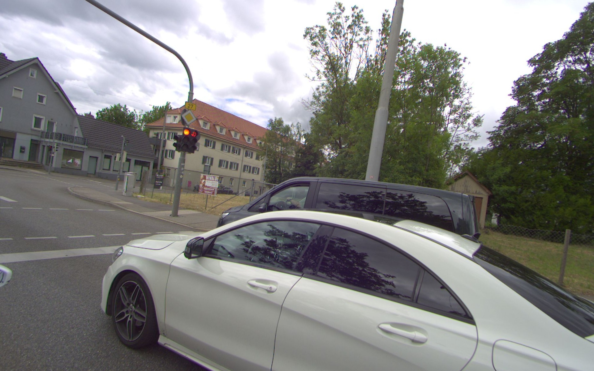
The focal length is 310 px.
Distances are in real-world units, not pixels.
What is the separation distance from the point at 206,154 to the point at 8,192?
40580mm

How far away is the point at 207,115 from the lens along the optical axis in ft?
180

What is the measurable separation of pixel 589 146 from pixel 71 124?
169 ft

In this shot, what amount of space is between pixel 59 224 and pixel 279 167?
38.1 metres

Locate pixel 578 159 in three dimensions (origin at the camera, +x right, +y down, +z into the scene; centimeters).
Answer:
(1898, -225, 2070)

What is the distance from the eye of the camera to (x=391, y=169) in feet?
34.5

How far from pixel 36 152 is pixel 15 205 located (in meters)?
35.4

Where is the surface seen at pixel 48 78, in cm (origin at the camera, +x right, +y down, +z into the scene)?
(-2902, -1290, 3546)

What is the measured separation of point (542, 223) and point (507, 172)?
11.9 feet

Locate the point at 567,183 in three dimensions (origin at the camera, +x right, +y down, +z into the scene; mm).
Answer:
(16951, -653, 19218)

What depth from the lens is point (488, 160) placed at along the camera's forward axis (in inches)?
846

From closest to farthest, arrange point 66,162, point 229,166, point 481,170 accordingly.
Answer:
point 481,170 → point 66,162 → point 229,166

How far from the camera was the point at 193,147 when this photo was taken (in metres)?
11.4

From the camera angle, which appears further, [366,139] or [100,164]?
[100,164]

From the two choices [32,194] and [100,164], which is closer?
[32,194]

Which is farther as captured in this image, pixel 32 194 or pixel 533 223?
pixel 533 223

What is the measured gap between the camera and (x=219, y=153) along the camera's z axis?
180ft

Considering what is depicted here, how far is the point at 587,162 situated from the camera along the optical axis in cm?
2034

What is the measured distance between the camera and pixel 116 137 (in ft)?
135

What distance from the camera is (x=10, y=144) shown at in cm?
3540

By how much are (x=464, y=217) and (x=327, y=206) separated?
2.45 meters

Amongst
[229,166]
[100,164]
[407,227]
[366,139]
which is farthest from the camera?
[229,166]

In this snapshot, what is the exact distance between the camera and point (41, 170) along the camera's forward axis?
1346 inches
